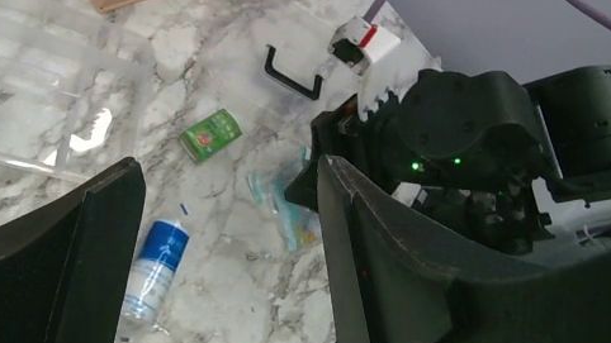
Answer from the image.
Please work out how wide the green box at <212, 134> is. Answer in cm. About 3.3 cm.
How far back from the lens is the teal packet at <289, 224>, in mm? About 514 mm.
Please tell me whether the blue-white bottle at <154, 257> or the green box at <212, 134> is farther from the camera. The green box.
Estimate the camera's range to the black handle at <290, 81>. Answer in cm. About 56.5 cm.
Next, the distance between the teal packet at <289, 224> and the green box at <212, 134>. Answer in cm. About 12.6 cm.
